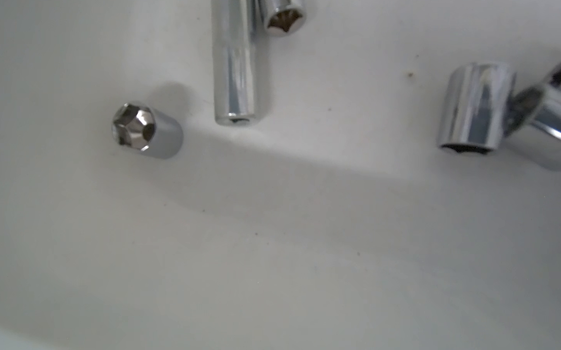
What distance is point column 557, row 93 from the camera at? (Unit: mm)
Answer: 86 mm
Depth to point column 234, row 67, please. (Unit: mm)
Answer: 90 mm
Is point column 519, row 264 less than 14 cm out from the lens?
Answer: Yep
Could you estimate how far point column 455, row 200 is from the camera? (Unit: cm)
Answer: 9.7 cm
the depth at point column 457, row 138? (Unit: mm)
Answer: 89 mm
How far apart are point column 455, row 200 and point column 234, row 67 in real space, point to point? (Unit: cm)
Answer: 9.0 cm
